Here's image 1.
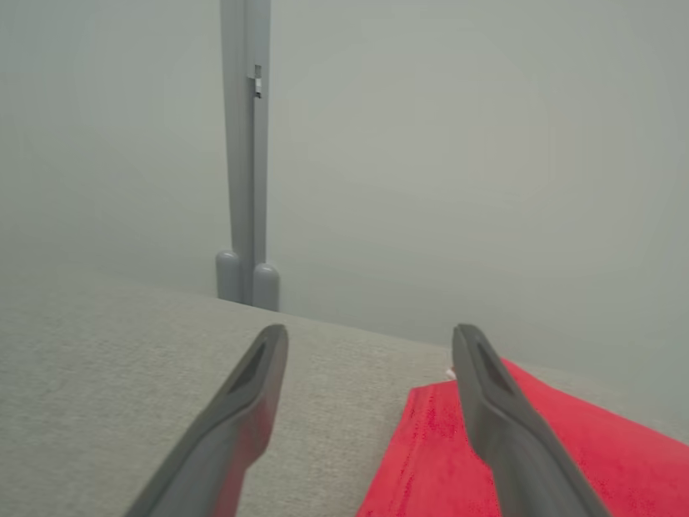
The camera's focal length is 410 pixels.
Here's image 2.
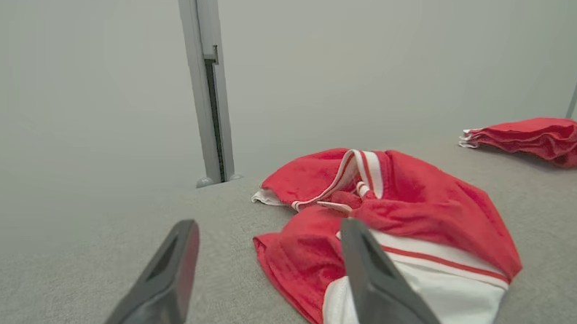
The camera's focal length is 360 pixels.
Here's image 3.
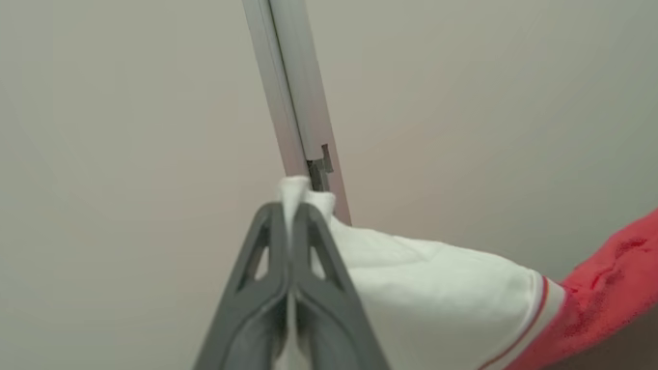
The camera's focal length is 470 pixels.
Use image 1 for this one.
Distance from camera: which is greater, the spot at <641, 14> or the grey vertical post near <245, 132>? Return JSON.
{"value": "grey vertical post near <245, 132>"}
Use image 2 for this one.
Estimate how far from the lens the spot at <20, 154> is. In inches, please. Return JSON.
{"value_in": 23.8}
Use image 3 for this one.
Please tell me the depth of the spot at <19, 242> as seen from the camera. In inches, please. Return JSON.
{"value_in": 17.2}
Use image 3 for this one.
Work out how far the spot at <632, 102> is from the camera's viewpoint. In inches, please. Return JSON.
{"value_in": 30.8}
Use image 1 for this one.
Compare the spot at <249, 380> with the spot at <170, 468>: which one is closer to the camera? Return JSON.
{"value": "spot at <170, 468>"}
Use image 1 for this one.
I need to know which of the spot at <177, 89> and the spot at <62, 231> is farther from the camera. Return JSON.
{"value": "spot at <62, 231>"}
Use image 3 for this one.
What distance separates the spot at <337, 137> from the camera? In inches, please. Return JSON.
{"value_in": 22.3}
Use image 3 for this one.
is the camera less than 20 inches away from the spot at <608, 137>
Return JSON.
{"value": false}
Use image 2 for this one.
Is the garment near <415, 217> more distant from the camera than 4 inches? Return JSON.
{"value": true}
